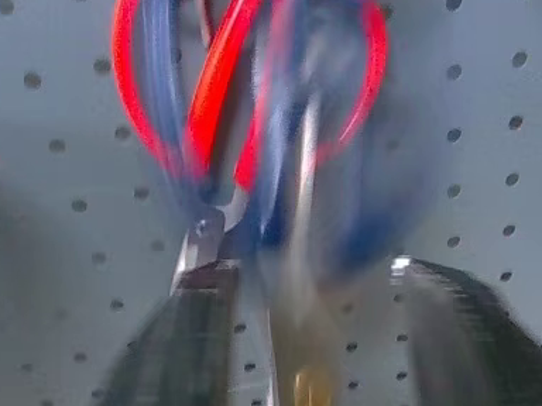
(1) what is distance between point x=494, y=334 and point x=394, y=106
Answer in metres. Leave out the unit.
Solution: 0.145
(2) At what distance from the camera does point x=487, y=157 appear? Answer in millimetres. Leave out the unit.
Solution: 227
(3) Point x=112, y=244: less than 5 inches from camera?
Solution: No
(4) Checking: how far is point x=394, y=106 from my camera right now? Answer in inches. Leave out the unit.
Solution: 8.4
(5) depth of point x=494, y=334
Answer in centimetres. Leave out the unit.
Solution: 7.9
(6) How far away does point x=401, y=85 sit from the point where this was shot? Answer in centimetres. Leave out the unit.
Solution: 20.9
